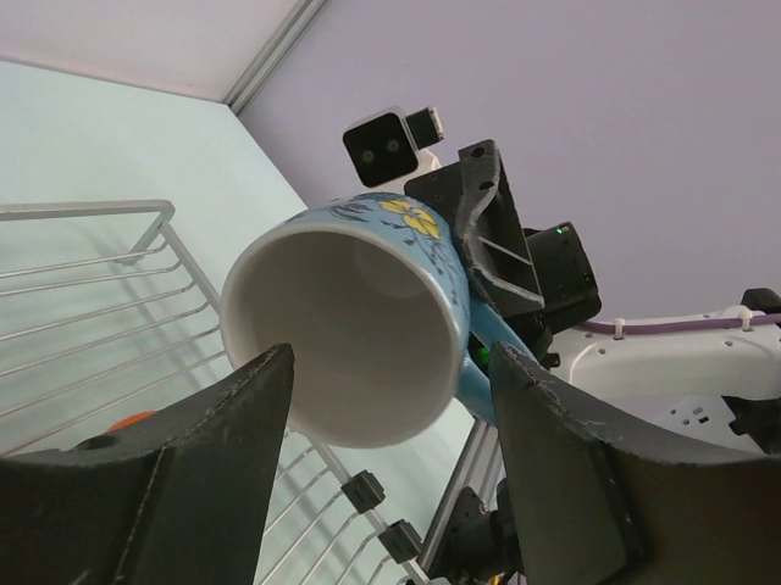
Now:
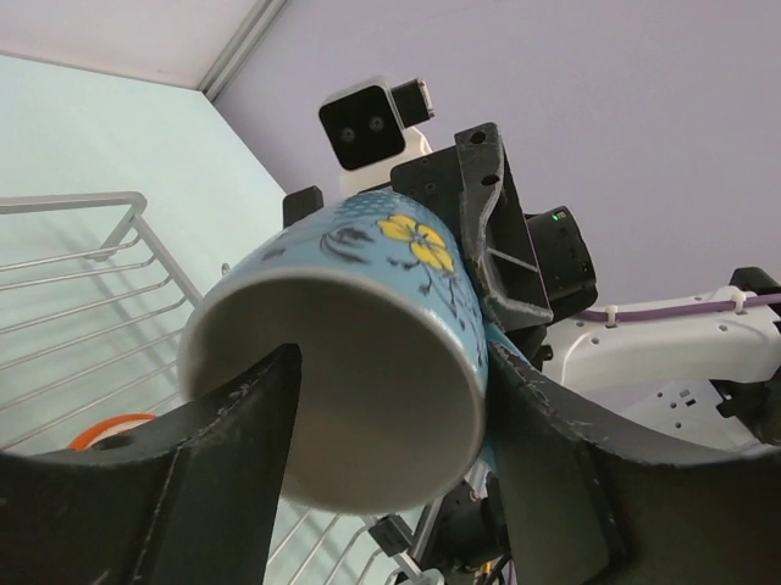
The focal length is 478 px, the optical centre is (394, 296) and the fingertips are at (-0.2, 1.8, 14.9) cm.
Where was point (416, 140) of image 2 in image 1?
[428, 160]
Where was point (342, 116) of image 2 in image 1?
[362, 140]
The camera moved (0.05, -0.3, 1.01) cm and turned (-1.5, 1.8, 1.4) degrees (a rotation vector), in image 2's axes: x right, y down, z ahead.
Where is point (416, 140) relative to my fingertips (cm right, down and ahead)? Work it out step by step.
In image 1: (428, 160)
Lens distortion: small
With the camera's turn undone = (428, 160) rotated by (1.5, -1.8, -1.4) degrees = (410, 146)
Shift in x = 410 - 416 = -6 px, too small to triangulate
Depth ≈ 27.5 cm
Right of the camera = (x - centre x) · depth / focal length = (416 - 394) · 27.5 / 478 = 1.3 cm
Down from the camera = (y - centre y) · depth / focal length = (140 - 296) · 27.5 / 478 = -9.0 cm
Offset = (right, down, depth) - fingertips = (1.3, -9.0, 27.5) - (-0.2, 1.8, 14.9) = (1.5, -10.8, 12.6) cm
Between the fingers? no
